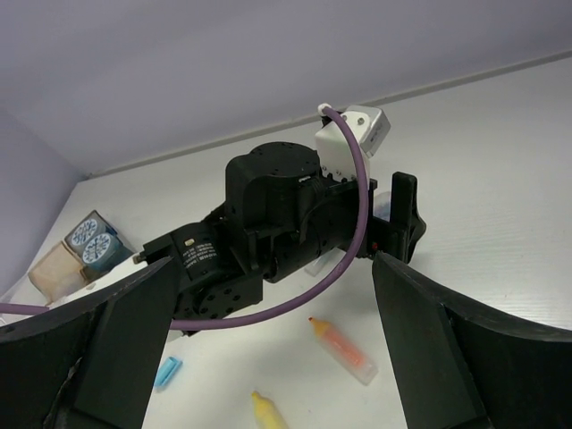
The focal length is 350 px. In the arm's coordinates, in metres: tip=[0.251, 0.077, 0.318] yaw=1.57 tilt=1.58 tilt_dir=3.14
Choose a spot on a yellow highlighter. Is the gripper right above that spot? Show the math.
Yellow highlighter: pixel (264, 415)
Spot straight below the gripper: (399, 411)
Error right in the picture ≈ -0.150 m
Error up in the picture ≈ 0.007 m
Picture right, in the arm's axes = (cos(yaw), sin(yaw)) = (cos(1.57), sin(1.57)) = (0.001, 1.000)
Picture up, in the arm's axes = (-sin(yaw), cos(yaw)) = (-1.000, 0.001)
Move = error right × picture right + error up × picture up = -0.150 × (0.001, 1.000) + 0.007 × (-1.000, 0.001) = (-0.007, -0.150) m
Goal = tip + move = (0.251, 0.077) + (-0.007, -0.150) = (0.244, -0.073) m
Distance to move = √((-0.007)² + (-0.150)²) = 0.150 m
Lined up (within 0.02 m)? 0.150 ≥ 0.02, so no
